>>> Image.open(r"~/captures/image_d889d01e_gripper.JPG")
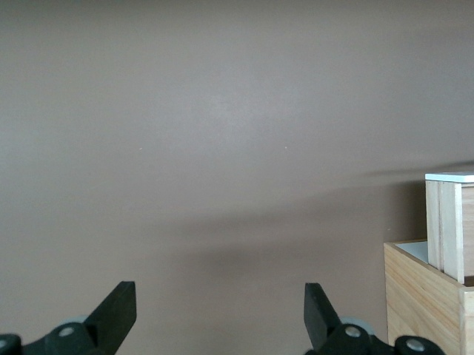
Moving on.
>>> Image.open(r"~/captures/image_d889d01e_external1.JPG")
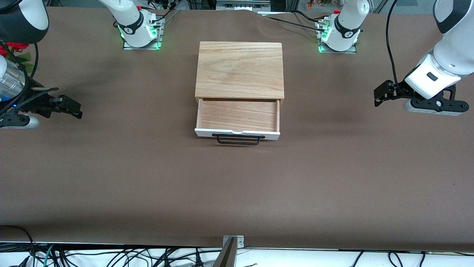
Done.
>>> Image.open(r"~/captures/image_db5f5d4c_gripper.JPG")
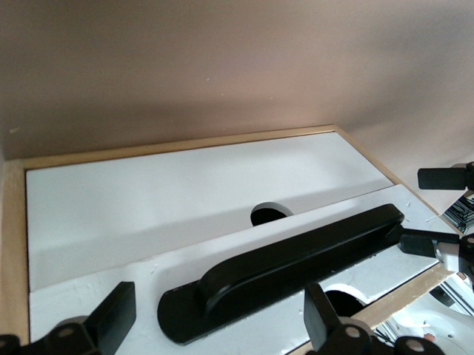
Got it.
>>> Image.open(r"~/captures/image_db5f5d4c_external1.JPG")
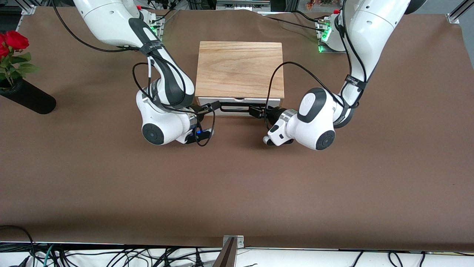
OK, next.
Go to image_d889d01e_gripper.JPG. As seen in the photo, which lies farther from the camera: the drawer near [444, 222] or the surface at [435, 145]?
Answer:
the surface at [435, 145]
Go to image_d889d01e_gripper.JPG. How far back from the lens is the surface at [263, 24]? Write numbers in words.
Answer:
five hundred twenty millimetres
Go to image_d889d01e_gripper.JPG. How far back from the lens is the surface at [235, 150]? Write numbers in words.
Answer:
five hundred forty-two millimetres
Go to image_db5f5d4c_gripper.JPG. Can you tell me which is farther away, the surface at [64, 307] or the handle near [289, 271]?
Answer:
the handle near [289, 271]
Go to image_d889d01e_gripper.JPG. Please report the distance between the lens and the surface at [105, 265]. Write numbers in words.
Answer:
five hundred sixty-six millimetres
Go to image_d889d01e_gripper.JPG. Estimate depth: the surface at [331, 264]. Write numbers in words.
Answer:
five hundred sixty millimetres
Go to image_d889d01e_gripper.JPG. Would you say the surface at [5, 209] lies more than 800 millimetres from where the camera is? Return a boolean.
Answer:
false
